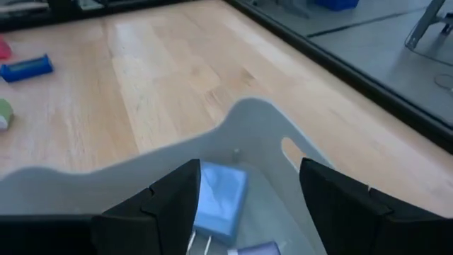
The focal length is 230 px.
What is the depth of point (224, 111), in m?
0.297
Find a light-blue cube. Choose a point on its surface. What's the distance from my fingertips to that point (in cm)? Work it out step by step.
Where the fingertips would meet: at (250, 168), depth: about 10.9 cm
Light-blue cube: at (221, 197), depth: about 18.1 cm
Forward = object depth - fingertip depth = 18.1 - 10.9 = 7.2 cm
Right of the fingertips: about -1.6 cm
Down from the fingertips: about 3.5 cm
Straight-line distance = sqrt(forward^2 + right^2 + down^2) = sqrt(7.2^2 + (-1.6)^2 + 3.5^2) = 8.2 cm
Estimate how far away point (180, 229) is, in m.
0.076
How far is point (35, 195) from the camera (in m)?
0.151
